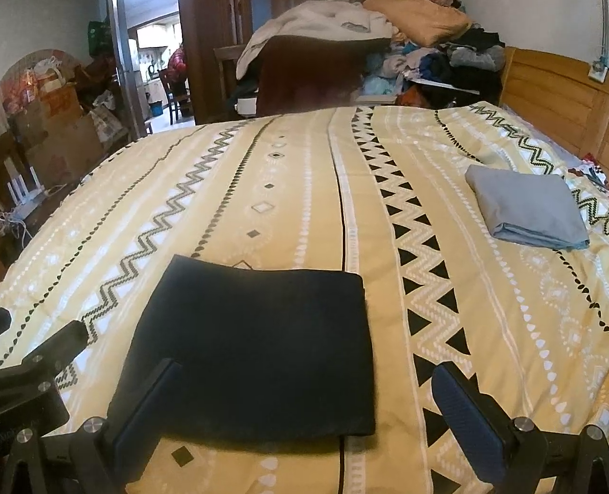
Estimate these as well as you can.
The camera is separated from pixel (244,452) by 9.6 in.
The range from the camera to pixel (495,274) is 17.5 in.
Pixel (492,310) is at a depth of 15.0 in.
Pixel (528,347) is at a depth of 12.5 in.
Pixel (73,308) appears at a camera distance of 16.0 in.
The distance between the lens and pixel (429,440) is 9.6 in.
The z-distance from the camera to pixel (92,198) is 29.5 in.
